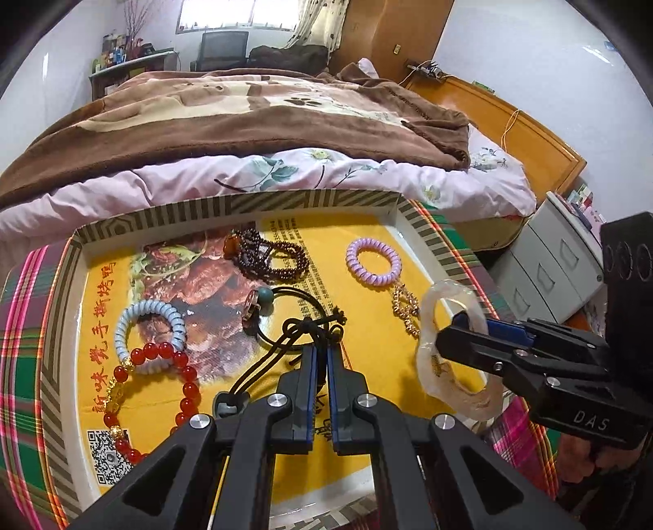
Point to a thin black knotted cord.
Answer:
(310,330)

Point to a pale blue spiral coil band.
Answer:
[149, 336]

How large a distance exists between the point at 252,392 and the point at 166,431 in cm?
6.0

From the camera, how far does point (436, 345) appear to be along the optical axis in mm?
125

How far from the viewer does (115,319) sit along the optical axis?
5.29 inches

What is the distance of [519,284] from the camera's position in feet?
2.551

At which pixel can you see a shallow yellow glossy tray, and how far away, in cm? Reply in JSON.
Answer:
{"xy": [245, 206], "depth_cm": 20.2}

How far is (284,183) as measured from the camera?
39.1cm

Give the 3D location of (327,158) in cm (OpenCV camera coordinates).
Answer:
(0.7, -23.8, 42.8)

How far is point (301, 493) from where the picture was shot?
4.12 inches

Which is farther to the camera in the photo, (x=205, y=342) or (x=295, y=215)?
(x=295, y=215)

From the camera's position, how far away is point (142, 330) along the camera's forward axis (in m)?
0.137

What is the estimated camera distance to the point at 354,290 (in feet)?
0.648

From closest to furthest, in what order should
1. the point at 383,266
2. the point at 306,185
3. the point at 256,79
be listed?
the point at 383,266, the point at 306,185, the point at 256,79

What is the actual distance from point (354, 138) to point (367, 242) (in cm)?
51.8

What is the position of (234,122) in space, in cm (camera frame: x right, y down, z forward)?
(-20.9, -38.6, 47.3)

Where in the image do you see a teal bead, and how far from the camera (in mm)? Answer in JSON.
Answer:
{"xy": [264, 301], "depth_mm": 163}

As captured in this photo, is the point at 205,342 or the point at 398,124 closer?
the point at 205,342

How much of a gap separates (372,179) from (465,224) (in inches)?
15.15

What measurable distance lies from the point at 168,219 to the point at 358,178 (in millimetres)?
354

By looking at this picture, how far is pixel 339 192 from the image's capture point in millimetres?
227
